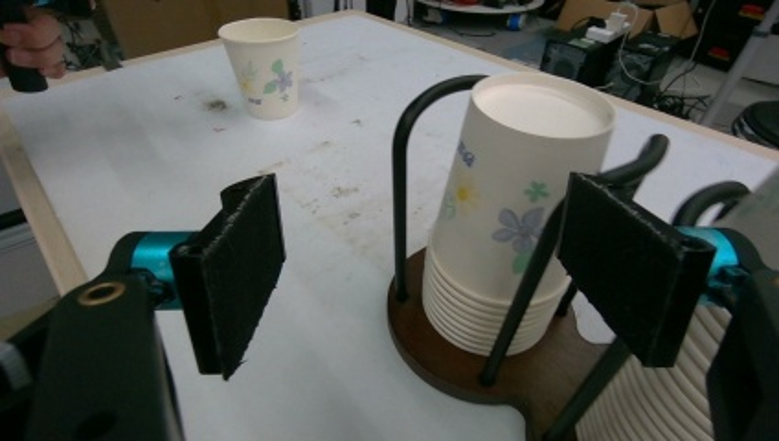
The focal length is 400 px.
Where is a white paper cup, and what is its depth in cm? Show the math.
Pixel: (267, 87)
Edges: (234, 68), (298, 68)
Size in the image = 298 − 234 = 64 px
Real size ≈ 6.0 cm
Distance from the camera = focal length × real size ÷ size in the image = 400 × 6.0 ÷ 64 = 37.5 cm
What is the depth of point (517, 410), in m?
0.195
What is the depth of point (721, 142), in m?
0.391
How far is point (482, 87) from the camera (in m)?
0.155
